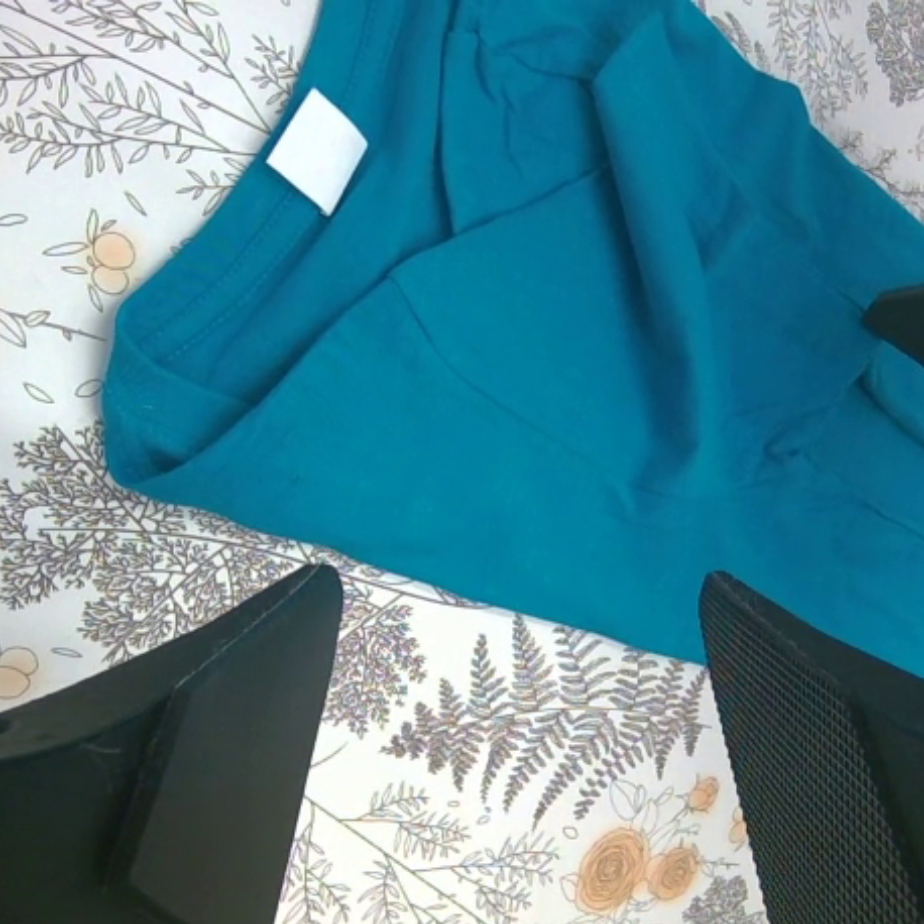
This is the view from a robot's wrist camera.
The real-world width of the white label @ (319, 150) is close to 0.9 inches.
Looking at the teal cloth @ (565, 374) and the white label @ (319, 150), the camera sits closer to the white label.
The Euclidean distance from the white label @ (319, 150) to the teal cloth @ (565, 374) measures 4.3 inches.
